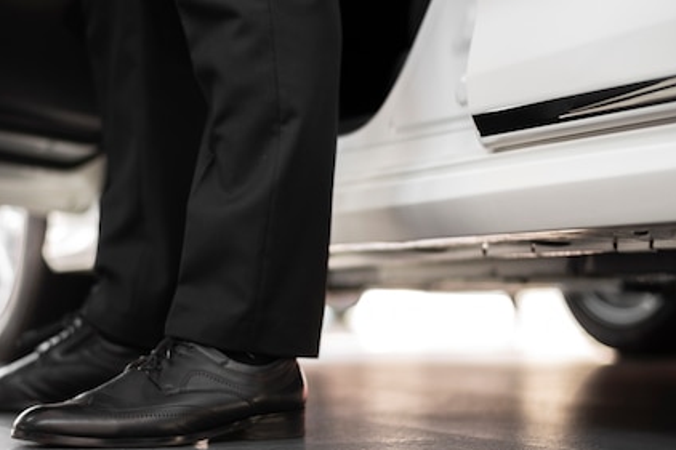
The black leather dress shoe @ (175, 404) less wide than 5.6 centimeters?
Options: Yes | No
No
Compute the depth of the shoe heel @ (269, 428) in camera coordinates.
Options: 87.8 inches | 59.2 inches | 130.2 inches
59.2 inches
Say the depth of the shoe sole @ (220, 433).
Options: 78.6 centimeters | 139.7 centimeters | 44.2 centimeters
139.7 centimeters
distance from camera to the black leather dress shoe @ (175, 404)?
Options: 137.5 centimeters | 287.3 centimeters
137.5 centimeters
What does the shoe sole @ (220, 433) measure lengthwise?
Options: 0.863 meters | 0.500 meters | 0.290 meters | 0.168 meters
0.290 meters
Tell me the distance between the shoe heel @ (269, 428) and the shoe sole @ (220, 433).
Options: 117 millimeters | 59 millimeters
117 millimeters
